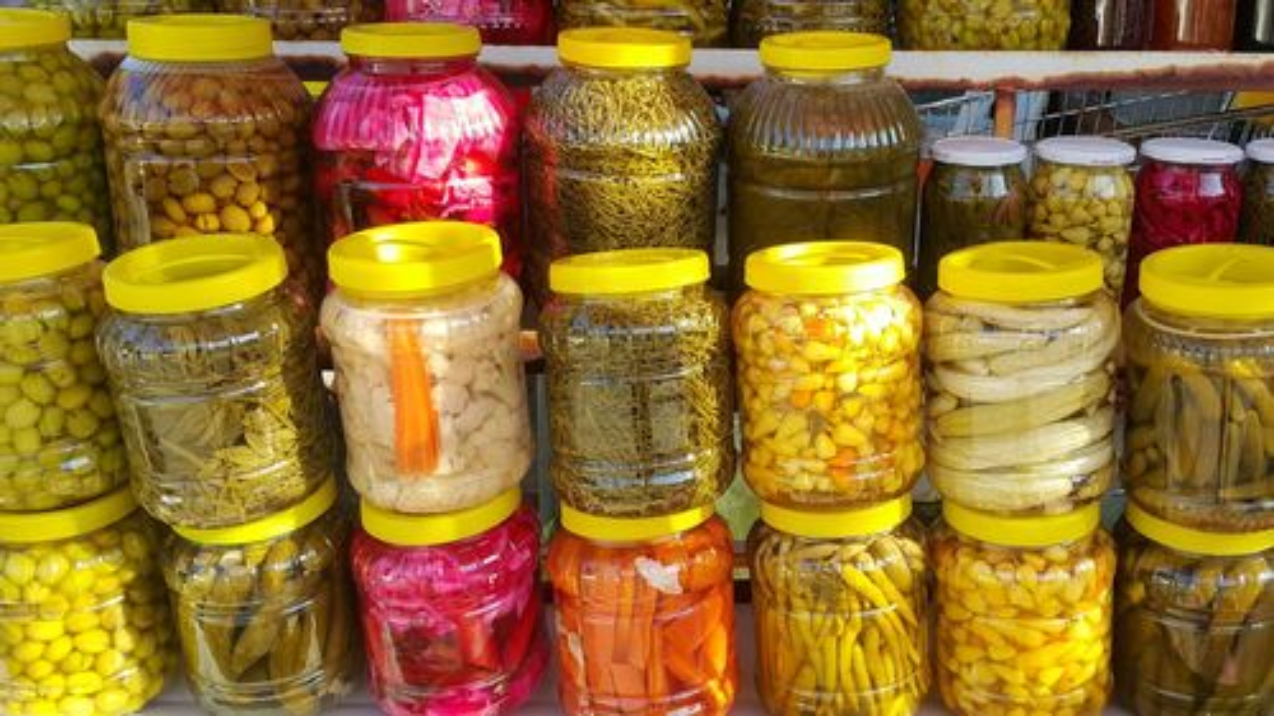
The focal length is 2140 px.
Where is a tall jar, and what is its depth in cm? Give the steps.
Position in the image: (426, 365)
Opposite edges: (408, 225), (447, 510)
Apparent size = √((447 - 408)² + (510 - 225)²) = 288 px
Actual size ≈ 24.4 cm
Distance = focal length · actual size / apparent size = 2140 · 24.4 / 288 = 181.3 cm
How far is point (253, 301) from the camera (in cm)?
182.3
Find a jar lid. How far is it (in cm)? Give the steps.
Position in the image: (194, 273)
Opposite edges: (105, 286), (286, 261)
Apparent size = √((286 - 105)² + (286 - 261)²) = 183 px
Actual size ≈ 15.5 cm
Distance = focal length · actual size / apparent size = 2140 · 15.5 / 183 = 181.3 cm
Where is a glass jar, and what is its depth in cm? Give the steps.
Position in the image: (215, 380)
Opposite edges: (182, 240), (248, 521)
Apparent size = √((248 - 182)² + (521 - 240)²) = 289 px
Actual size ≈ 24.6 cm
Distance = focal length · actual size / apparent size = 2140 · 24.6 / 289 = 182.2 cm
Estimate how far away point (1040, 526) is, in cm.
184.5
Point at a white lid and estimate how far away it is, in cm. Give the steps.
Position in the image: (1086, 151)
Opposite edges: (1035, 149), (1135, 154)
Apparent size = √((1135 - 1035)² + (154 - 149)²) = 100 px
Actual size ≈ 8.9 cm
Distance = focal length · actual size / apparent size = 2140 · 8.9 / 100 = 190.5 cm
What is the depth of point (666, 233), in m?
1.910
